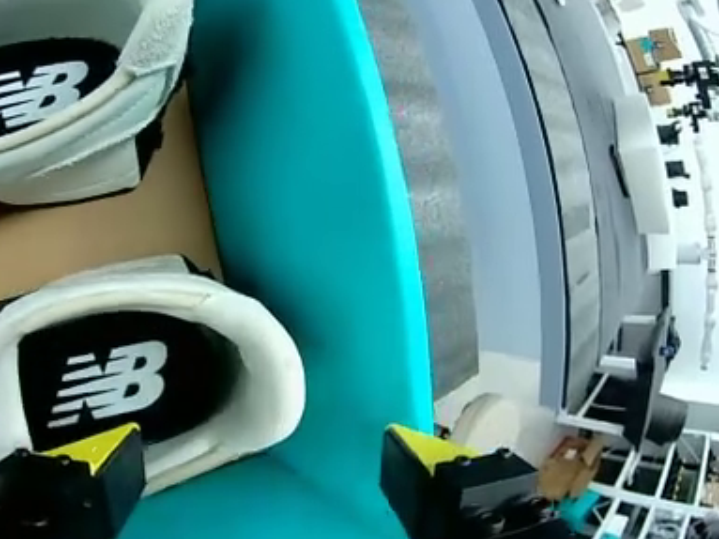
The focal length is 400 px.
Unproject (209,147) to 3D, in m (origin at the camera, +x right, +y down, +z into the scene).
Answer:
(-0.077, -0.066, 0.193)

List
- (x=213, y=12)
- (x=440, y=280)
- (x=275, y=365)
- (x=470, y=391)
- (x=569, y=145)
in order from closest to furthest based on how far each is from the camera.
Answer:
(x=275, y=365)
(x=213, y=12)
(x=440, y=280)
(x=569, y=145)
(x=470, y=391)

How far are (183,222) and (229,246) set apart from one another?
0.102 ft

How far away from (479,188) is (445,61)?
242 mm

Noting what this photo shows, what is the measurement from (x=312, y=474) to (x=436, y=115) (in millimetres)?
328

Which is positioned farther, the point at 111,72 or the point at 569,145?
the point at 569,145

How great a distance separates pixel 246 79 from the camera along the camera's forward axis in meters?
0.151

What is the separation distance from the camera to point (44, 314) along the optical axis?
3.42 inches

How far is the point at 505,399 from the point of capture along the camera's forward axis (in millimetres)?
1071

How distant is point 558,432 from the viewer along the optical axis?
267.3 cm

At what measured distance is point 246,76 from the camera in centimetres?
15.1

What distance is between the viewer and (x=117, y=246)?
0.577 ft

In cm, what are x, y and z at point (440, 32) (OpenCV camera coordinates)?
(17.5, -43.6, 64.3)

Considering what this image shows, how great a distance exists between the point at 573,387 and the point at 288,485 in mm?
648

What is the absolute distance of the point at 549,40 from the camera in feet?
2.205

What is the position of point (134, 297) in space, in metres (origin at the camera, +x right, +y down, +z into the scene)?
(-0.065, 0.008, 0.101)

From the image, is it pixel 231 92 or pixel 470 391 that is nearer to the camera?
pixel 231 92

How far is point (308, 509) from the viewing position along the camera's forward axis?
174 millimetres

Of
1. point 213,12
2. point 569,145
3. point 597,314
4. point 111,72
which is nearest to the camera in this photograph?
point 111,72

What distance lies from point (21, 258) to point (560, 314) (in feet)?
2.298

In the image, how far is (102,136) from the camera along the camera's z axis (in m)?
0.111

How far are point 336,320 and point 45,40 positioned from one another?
0.175 metres

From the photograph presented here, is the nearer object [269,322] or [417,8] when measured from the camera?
[269,322]
